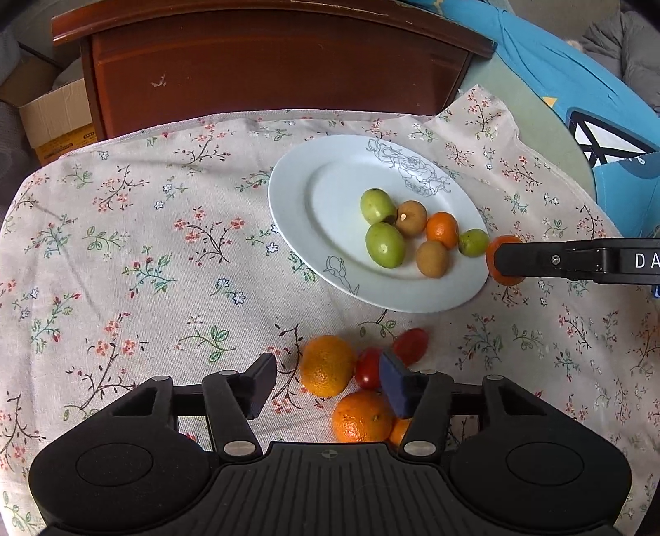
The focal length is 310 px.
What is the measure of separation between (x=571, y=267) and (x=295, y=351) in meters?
0.16

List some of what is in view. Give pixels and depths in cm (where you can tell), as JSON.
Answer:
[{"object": "dark wooden cabinet", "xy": [268, 66], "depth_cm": 24.2}, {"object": "floral cloth", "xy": [123, 256], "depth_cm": 18.9}, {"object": "cardboard box", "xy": [54, 120]}]

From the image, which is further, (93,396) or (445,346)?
(445,346)

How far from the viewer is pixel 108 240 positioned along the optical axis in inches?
7.55

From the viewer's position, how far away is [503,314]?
230 millimetres

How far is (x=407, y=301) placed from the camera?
0.678 ft

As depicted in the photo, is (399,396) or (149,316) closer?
(399,396)

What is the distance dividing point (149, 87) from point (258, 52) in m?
0.11

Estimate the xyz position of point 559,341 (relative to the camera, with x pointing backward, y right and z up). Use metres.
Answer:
(-0.236, 0.225, -0.055)

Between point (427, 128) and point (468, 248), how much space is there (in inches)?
8.73

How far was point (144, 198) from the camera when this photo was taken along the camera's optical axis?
219mm

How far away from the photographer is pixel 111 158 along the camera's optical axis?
8.99 inches

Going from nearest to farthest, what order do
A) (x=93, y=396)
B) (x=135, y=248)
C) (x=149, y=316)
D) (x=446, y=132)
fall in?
(x=93, y=396) < (x=149, y=316) < (x=135, y=248) < (x=446, y=132)

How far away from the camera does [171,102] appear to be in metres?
0.23

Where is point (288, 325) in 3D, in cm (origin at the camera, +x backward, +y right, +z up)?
(-19.2, -2.6, -2.6)

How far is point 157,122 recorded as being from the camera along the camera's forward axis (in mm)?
239

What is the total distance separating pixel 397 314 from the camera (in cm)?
21.5

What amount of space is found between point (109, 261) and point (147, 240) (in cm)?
3.4
